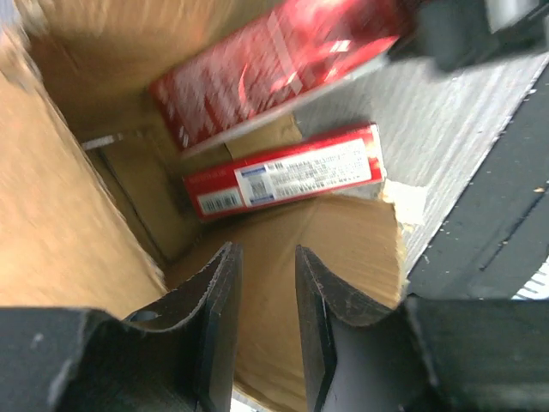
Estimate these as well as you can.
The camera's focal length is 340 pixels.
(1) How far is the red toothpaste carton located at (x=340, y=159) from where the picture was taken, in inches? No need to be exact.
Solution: approx. 11 in
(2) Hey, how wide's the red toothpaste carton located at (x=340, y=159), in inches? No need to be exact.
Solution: approx. 2 in
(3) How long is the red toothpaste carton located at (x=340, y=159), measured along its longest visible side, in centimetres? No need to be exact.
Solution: approx. 19 cm
